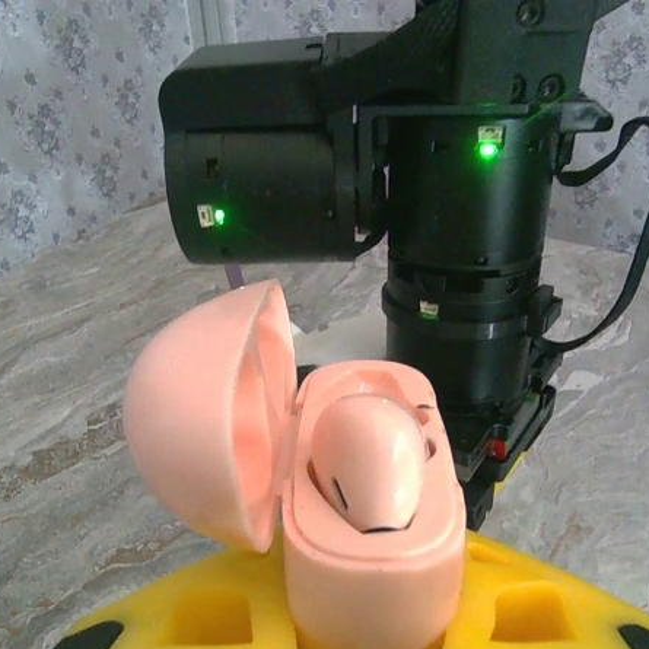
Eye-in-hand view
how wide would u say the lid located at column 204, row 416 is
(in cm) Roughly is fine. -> About 2 centimeters, judging by the image.
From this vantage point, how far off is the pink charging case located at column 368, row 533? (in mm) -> The pink charging case located at column 368, row 533 sits about 59 millimeters away.
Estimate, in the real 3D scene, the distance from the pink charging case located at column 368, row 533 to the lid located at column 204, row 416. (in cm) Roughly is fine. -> Straight line: 2 centimeters.
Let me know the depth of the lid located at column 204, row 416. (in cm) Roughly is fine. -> It's 6 centimeters away.
